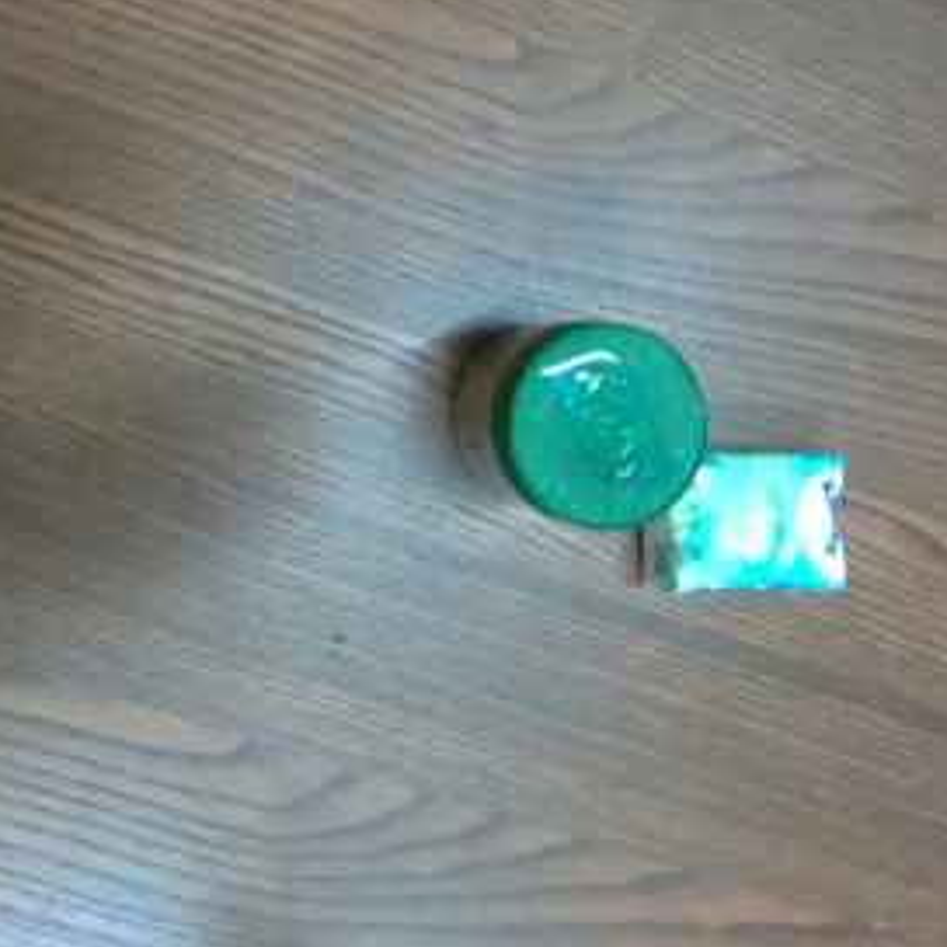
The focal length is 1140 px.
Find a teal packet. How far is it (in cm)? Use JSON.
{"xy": [746, 534], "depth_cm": 41.6}
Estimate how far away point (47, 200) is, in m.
0.411
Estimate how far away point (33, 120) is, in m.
0.411
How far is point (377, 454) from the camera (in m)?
0.426
